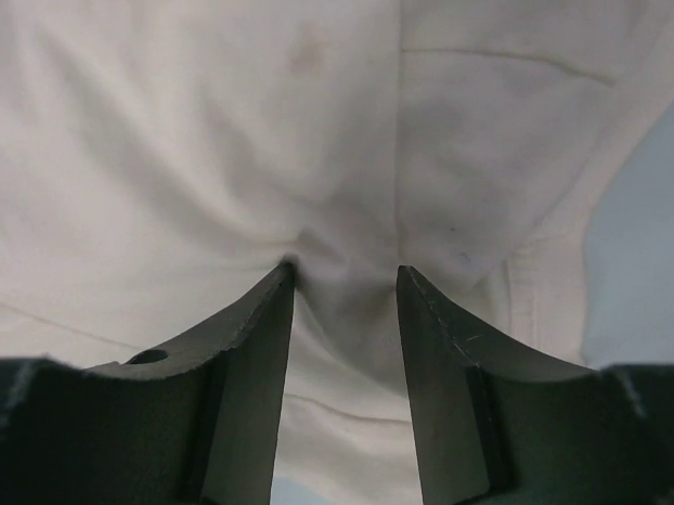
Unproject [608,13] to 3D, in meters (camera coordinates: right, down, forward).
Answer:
(0.071, -0.062, 0.108)

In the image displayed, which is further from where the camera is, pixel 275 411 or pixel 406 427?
pixel 406 427

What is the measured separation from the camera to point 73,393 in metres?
0.039

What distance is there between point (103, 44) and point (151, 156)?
0.034 m

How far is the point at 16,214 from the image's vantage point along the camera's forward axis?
5.71 inches

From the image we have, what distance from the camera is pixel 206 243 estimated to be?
14.9 cm

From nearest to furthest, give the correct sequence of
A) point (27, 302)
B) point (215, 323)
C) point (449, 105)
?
1. point (215, 323)
2. point (449, 105)
3. point (27, 302)

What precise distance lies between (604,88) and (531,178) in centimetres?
3.0

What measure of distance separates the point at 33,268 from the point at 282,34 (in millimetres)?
121

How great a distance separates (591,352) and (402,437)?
77mm

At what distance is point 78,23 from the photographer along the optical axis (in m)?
0.125

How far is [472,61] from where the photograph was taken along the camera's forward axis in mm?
119

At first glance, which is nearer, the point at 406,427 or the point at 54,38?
the point at 54,38

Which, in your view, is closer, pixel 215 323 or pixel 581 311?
pixel 215 323

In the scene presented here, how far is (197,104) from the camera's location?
0.132 meters

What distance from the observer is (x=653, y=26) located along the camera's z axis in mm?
109

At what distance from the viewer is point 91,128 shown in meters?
0.137

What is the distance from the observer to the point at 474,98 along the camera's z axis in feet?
0.401

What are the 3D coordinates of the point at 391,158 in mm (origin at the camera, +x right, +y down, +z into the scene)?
(17, -28, 128)

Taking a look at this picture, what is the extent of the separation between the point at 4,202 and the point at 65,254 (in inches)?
0.96

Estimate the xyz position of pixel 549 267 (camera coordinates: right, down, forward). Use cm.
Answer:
(7.0, 0.5, 13.6)

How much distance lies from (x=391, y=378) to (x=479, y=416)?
0.099 m

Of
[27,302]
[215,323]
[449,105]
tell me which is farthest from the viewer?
[27,302]
